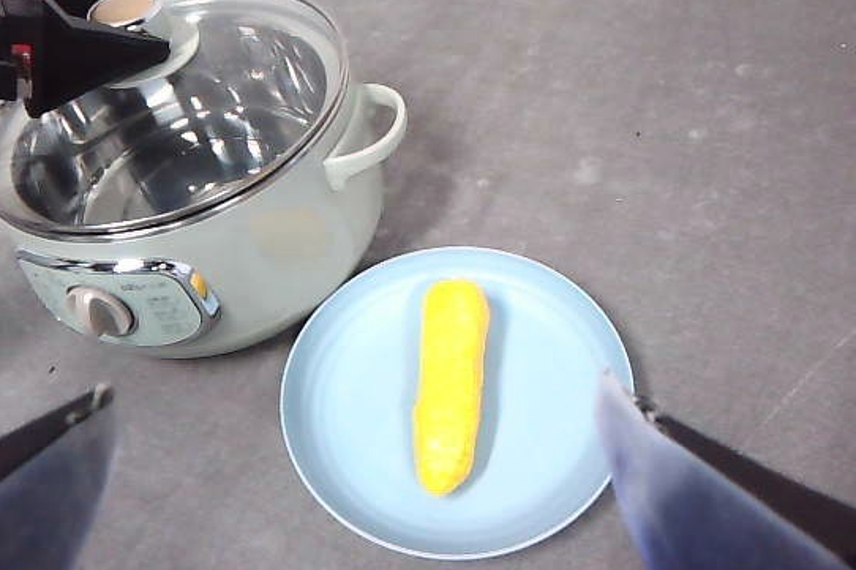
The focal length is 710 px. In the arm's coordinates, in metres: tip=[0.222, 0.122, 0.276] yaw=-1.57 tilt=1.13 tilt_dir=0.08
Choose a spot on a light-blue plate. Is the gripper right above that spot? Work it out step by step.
Light-blue plate: at (542, 471)
Where the gripper would land: below the image
Offset right in the image ≈ 0.063 m
Offset up in the image ≈ 0.110 m
Image right, in the arm's axes = (cos(yaw), sin(yaw)) = (cos(-1.57), sin(-1.57)) = (0.001, -1.000)
Image up, in the arm's axes = (-sin(yaw), cos(yaw)) = (1.000, 0.001)
Move = offset right · image right + offset up · image up = 0.063 · (0.001, -1.000) + 0.110 · (1.000, 0.001) = (0.110, -0.063) m
New position = tip + move = (0.222, 0.122) + (0.110, -0.063) = (0.332, 0.059) m
Length of the move = √(0.110² + (-0.063)²) = 0.127 m
Lined up (within 0.02 m)? 0.127 ≥ 0.02, so no
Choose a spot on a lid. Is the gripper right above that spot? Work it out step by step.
Lid: at (149, 150)
Where the gripper would land: below the image
Offset right in the image ≈ -0.187 m
Offset up in the image ≈ 0.347 m
Image right, in the arm's axes = (cos(yaw), sin(yaw)) = (cos(-1.57), sin(-1.57)) = (0.001, -1.000)
Image up, in the arm's axes = (-sin(yaw), cos(yaw)) = (1.000, 0.001)
Move = offset right · image right + offset up · image up = -0.187 · (0.001, -1.000) + 0.347 · (1.000, 0.001) = (0.347, 0.187) m
New position = tip + move = (0.222, 0.122) + (0.347, 0.187) = (0.569, 0.309) m
Length of the move = √(0.347² + 0.187²) = 0.394 m
Lined up (within 0.02 m)? 0.394 ≥ 0.02, so no
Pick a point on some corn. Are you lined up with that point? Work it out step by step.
Corn: at (457, 313)
Where the gripper would land: below the image
Offset right in the image ≈ 0.025 m
Offset up in the image ≈ 0.190 m
Image right, in the arm's axes = (cos(yaw), sin(yaw)) = (cos(-1.57), sin(-1.57)) = (0.001, -1.000)
Image up, in the arm's axes = (-sin(yaw), cos(yaw)) = (1.000, 0.001)
Move = offset right · image right + offset up · image up = 0.025 · (0.001, -1.000) + 0.190 · (1.000, 0.001) = (0.190, -0.025) m
New position = tip + move = (0.222, 0.122) + (0.190, -0.025) = (0.412, 0.097) m
Length of the move = √(0.190² + (-0.025)²) = 0.192 m
Lined up (within 0.02 m)? 0.192 ≥ 0.02, so no
